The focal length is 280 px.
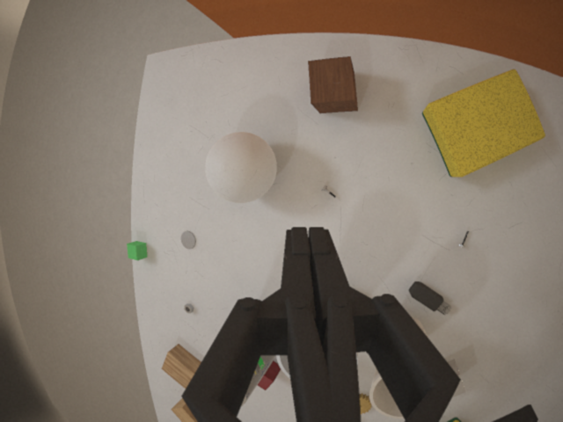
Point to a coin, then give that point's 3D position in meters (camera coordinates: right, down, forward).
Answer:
(188,240), at (-0.125, 0.040, 0.359)

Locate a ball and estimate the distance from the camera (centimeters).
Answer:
[240, 167], 24.6 centimeters

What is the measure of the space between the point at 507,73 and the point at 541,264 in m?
0.214

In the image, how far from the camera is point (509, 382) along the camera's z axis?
9.26 inches

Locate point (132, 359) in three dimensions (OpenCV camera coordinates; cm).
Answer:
(-109.0, 108.4, 162.9)

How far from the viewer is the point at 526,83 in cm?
20.0

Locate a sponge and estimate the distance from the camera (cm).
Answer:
(483,123), 20.0 cm

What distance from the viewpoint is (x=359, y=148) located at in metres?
0.276

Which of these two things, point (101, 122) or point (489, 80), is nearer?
point (489, 80)

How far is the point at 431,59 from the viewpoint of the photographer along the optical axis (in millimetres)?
236

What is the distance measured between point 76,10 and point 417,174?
2.859 m

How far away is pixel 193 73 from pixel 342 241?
28.7 centimetres

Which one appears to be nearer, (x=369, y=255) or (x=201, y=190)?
(x=369, y=255)

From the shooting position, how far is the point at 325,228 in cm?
29.8

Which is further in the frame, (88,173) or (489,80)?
(88,173)

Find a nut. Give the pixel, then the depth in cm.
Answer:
(190, 307), 37.0 cm

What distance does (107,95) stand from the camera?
4.565 ft

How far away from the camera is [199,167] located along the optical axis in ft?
1.121

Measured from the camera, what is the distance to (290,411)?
34.7cm

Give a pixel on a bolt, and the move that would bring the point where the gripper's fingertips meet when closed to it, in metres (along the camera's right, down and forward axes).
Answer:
(326, 190), offset (0.036, -0.039, 0.159)

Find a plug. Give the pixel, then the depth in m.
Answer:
[428,298], 0.257 m

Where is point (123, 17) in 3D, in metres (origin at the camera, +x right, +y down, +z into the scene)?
(-1.038, -1.275, 1.304)

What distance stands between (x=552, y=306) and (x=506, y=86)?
26.8 cm
